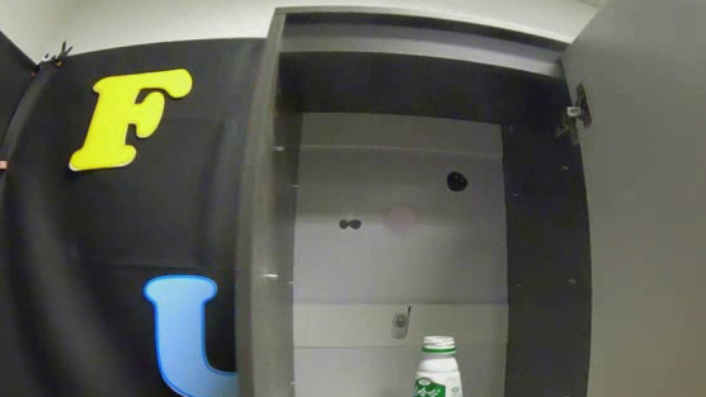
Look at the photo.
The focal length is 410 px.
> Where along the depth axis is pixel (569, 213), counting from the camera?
Depth: 44.0 cm.
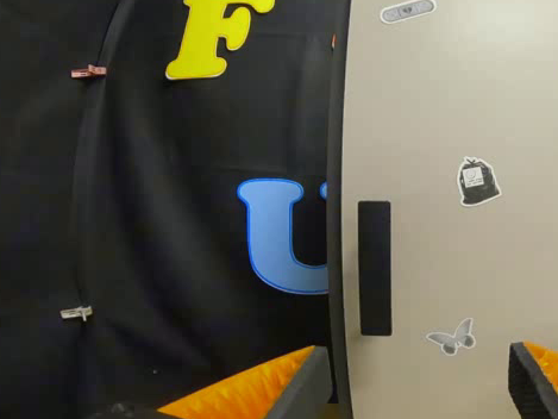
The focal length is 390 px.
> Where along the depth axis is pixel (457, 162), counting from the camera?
Depth: 30.1 cm.
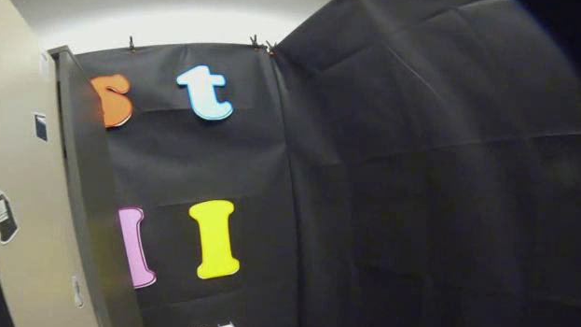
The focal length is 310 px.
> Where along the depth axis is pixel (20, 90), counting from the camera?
Depth: 22.7 cm.
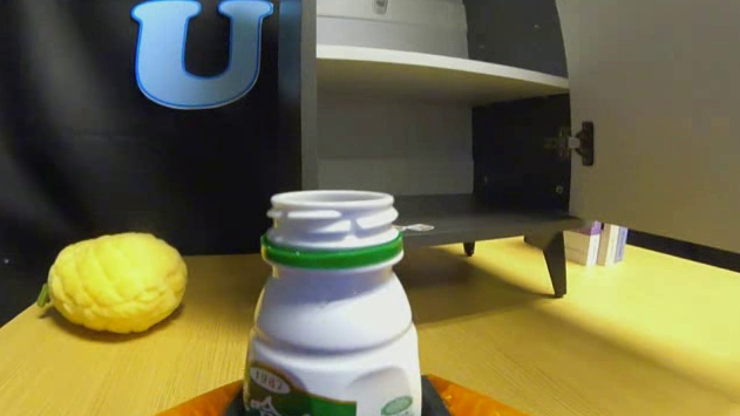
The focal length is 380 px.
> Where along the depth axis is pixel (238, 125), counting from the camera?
Depth: 71.0 cm.
